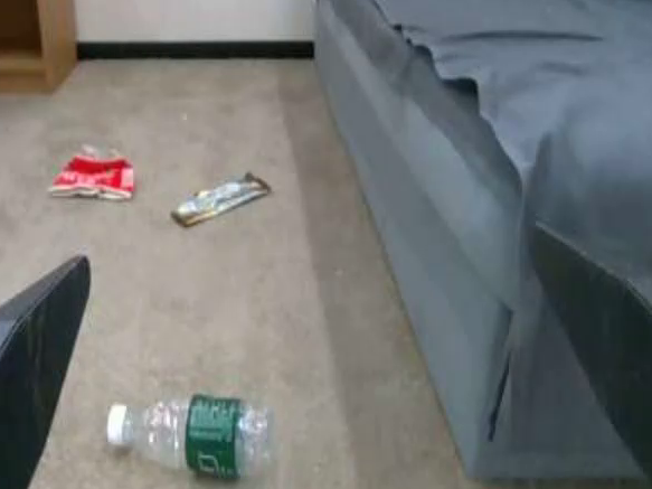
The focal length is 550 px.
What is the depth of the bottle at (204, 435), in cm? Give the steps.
True size ≈ 17.7 cm
Edge pixels: (107, 425), (270, 443)
Size in the image = √((270 − 107)² + (443 − 425)²) = 164 px
Depth = focal length × true size ÷ size in the image = 550 × 17.7 ÷ 164 = 59.4 cm
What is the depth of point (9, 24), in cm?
182.7
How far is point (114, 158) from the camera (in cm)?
124.7
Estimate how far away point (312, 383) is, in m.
0.703
